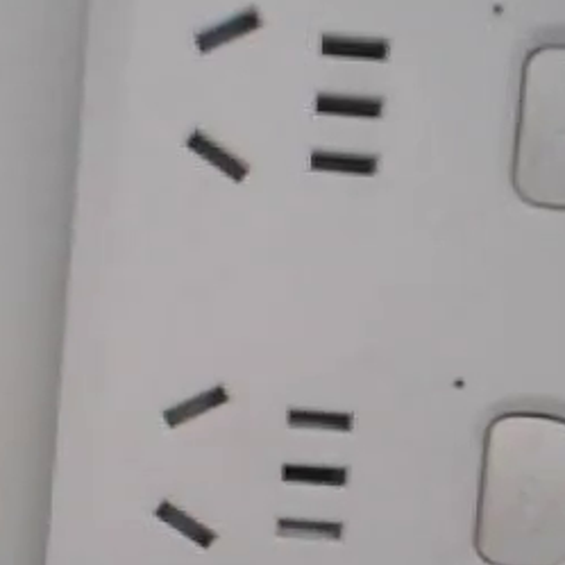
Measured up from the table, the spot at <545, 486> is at 2.2 centimeters.
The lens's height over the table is 15.3 centimeters.
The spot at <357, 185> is 2.2 centimeters above the table.
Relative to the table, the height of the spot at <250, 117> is 2.2 centimeters.
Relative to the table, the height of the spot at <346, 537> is 2.3 centimeters.
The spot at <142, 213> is 2.1 centimeters above the table.
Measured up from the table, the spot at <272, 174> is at 2.2 centimeters.
